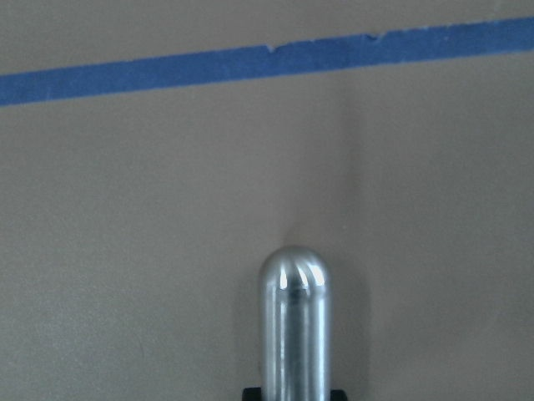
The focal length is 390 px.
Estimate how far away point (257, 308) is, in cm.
14.8
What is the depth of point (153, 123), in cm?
13.1
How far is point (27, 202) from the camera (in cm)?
14.0
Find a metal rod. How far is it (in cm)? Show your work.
Position in the image: (294, 277)
Opposite edges: (261, 323), (329, 323)
Size in pixels = 329 − 261 = 68 px
Real size ≈ 2.4 cm
Depth = focal length × real size / size in pixels = 390 × 2.4 / 68 = 13.8 cm
